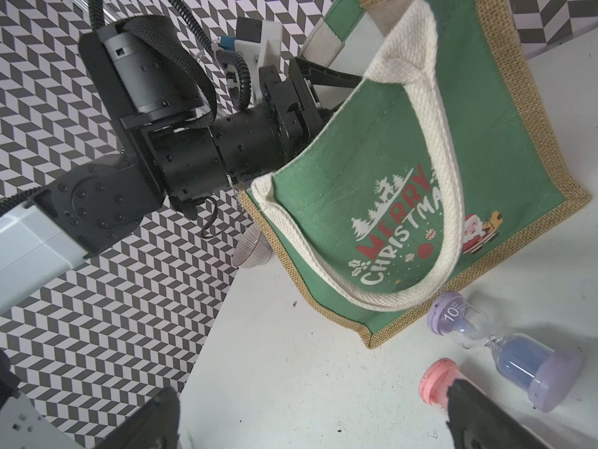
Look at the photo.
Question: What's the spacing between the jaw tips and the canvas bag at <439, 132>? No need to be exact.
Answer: 15 centimetres

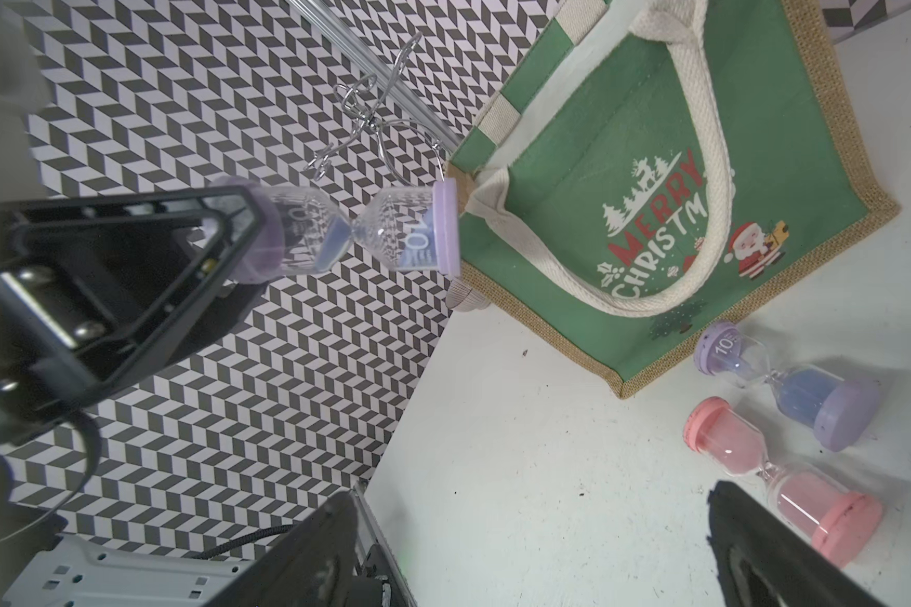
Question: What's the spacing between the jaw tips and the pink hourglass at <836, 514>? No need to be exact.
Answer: 19 centimetres

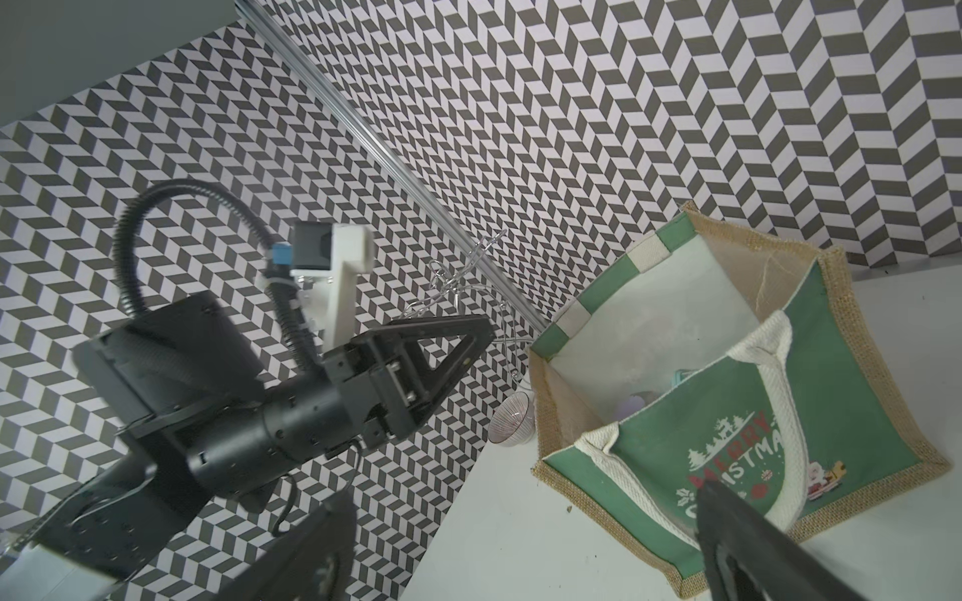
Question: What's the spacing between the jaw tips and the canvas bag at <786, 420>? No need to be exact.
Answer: 21 centimetres

